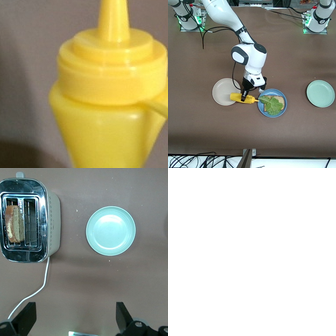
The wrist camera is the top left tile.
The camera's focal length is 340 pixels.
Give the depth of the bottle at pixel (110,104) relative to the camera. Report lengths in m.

Approx. 0.107 m

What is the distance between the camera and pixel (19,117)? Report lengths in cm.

Approx. 26.7 cm

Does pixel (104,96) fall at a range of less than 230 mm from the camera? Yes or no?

Yes

